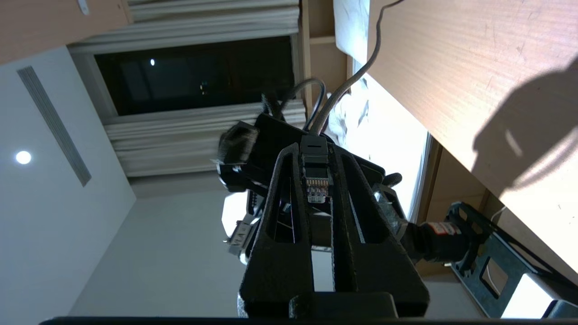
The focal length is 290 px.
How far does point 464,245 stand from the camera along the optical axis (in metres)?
0.586

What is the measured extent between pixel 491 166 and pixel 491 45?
0.199 meters

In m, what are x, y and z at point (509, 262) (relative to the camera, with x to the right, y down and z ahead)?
(0.381, 0.172, 0.495)

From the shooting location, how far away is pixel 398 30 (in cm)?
81.0

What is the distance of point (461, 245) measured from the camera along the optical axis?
1.922ft

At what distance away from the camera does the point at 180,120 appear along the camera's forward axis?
8.657ft

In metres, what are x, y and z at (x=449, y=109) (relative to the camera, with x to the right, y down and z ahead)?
(0.337, -0.112, 0.606)

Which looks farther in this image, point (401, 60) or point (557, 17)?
point (401, 60)

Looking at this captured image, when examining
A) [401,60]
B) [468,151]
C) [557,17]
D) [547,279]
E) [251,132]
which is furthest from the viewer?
[401,60]

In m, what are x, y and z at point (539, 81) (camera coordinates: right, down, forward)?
(0.333, -0.108, 0.381)

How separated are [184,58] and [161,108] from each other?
1.755 ft

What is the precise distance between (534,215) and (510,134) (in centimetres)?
12.3

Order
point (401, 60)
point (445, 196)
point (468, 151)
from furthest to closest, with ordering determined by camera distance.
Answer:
point (445, 196), point (401, 60), point (468, 151)

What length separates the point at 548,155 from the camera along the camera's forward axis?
0.381m

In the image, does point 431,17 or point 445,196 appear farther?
point 445,196

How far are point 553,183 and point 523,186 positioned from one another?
51mm

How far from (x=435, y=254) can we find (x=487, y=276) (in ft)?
0.348

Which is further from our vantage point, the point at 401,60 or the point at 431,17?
the point at 401,60

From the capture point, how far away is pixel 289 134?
0.822ft

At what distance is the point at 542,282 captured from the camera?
430 millimetres

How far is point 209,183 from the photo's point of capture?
9.739 ft

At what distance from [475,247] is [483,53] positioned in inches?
14.53

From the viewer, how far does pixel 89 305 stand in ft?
6.731
